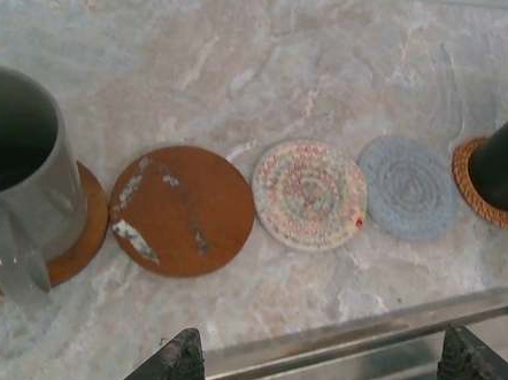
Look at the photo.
> From the camera's view, does the grey cup add to the count of things on the gripper's left side?
yes
> If a crop mistakenly cut the grey cup out of the photo, which half was kept, left or right?
right
